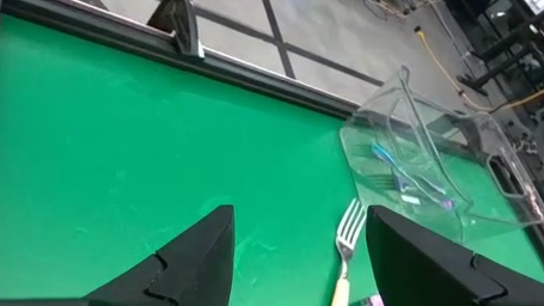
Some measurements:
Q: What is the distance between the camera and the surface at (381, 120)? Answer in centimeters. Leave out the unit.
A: 42.3
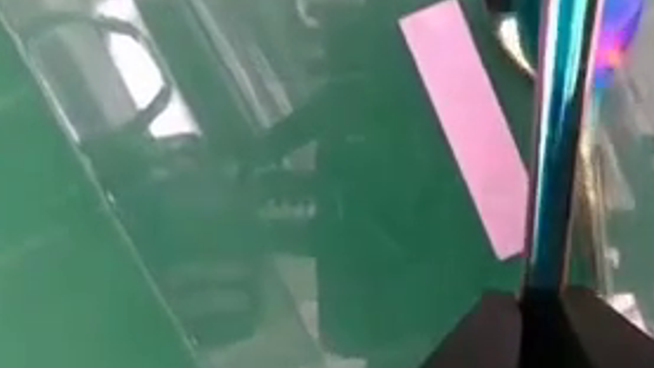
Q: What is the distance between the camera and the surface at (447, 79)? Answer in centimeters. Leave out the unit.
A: 11.8
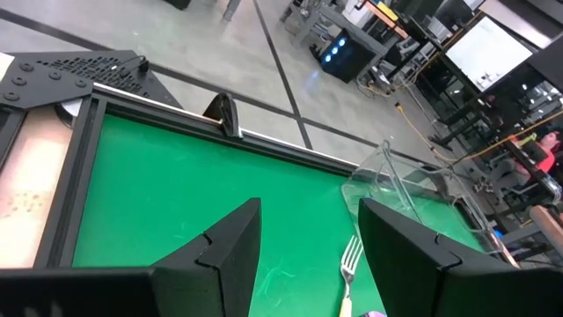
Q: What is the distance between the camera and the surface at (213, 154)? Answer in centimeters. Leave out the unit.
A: 35.3
